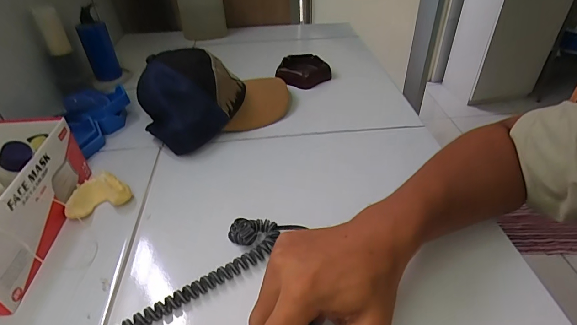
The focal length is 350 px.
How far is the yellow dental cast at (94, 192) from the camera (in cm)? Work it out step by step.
Opposite edges: (64, 209), (130, 187)
Physical size ~ 8.3 cm
Apparent size = sqrt((130 - 64)**2 + (209 - 187)**2) = 70 px
Depth = focal length * physical size / apparent size = 350 * 8.3 / 70 = 41.5 cm
